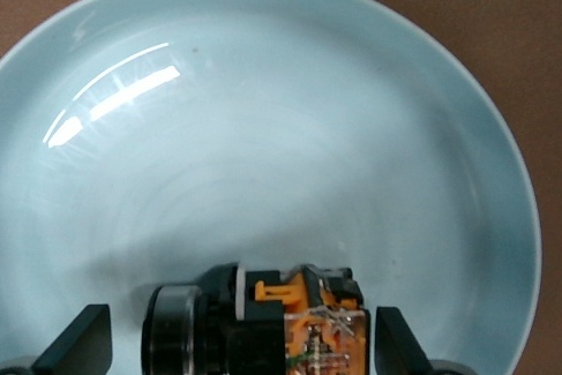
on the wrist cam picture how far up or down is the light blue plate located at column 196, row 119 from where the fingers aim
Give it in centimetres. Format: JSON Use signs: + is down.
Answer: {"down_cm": -7.7}
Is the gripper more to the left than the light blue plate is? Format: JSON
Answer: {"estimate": false}
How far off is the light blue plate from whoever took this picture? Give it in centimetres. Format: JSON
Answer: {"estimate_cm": 14.1}
